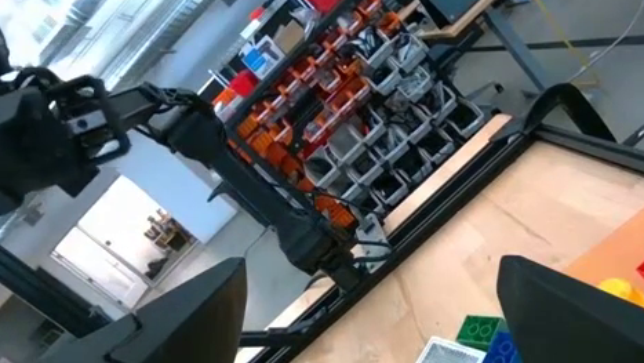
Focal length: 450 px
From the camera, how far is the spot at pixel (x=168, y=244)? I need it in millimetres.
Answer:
The camera is 5070 mm from the spot at pixel (x=168, y=244).
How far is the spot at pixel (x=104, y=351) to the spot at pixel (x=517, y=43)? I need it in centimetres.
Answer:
About 269.0 cm.
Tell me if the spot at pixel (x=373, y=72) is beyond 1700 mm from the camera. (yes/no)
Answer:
yes
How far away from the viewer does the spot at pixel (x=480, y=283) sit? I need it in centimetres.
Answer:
The spot at pixel (x=480, y=283) sits about 53.5 cm away.
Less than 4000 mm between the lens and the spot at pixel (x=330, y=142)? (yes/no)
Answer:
yes
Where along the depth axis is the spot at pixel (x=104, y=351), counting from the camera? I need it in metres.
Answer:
Looks like 0.060 m.
